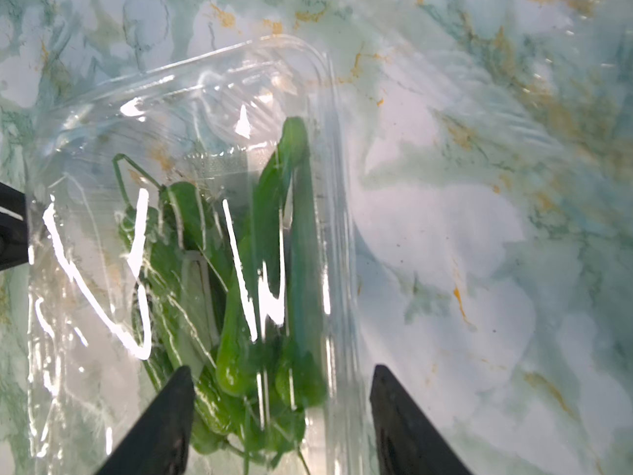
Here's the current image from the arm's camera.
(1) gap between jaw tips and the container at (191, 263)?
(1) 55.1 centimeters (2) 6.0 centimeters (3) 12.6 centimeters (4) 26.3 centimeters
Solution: 2
